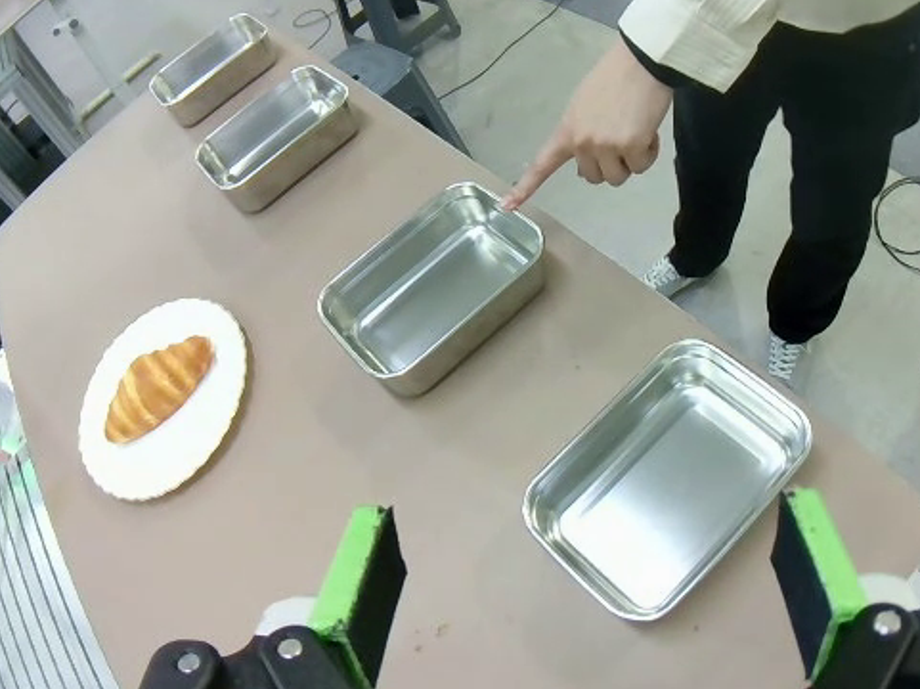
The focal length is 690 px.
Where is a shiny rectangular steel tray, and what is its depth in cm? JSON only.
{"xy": [676, 469], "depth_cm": 50.1}
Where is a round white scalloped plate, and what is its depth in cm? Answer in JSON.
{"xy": [140, 469], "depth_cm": 57.3}
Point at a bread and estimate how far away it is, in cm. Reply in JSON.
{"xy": [161, 379], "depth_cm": 59.6}
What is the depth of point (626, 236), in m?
1.772
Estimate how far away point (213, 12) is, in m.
2.895
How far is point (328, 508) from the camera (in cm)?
53.4
